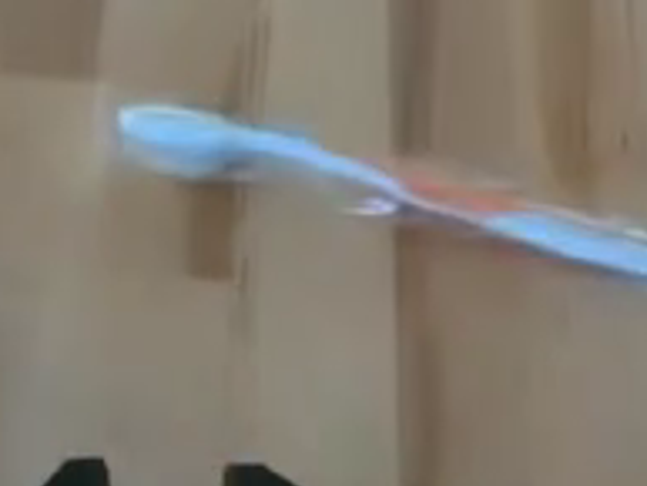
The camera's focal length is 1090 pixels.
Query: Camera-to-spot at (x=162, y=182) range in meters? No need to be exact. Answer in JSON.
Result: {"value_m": 0.31}
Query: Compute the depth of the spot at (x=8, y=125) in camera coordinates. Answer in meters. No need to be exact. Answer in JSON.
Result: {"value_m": 0.32}
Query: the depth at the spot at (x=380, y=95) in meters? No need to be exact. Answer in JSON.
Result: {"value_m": 0.34}
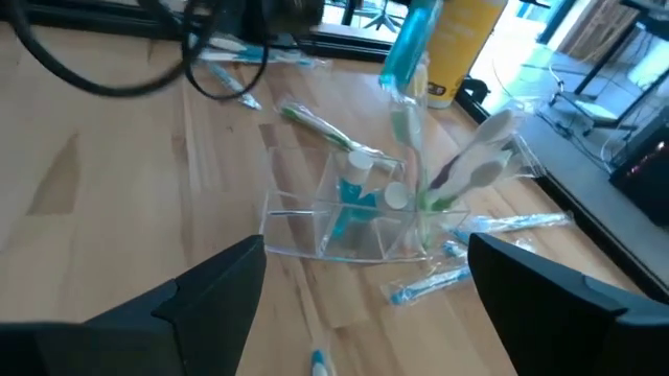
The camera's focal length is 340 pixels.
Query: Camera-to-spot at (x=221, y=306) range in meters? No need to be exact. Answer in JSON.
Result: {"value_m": 0.07}
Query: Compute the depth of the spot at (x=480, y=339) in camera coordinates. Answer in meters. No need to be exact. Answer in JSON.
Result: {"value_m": 0.30}
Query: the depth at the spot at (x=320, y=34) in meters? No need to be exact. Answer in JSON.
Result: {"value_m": 0.66}
